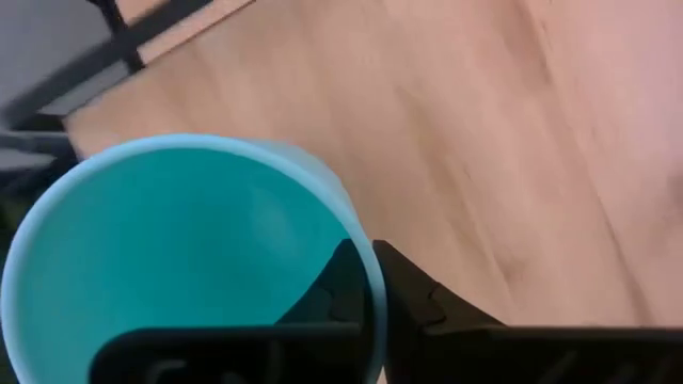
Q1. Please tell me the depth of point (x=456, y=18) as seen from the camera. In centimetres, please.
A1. 28.4 cm

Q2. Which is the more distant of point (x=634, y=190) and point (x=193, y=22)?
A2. point (x=634, y=190)

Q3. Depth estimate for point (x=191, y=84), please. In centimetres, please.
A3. 19.2 cm

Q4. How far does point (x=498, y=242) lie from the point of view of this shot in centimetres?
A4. 30.3 cm

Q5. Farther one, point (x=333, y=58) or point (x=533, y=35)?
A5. point (x=533, y=35)

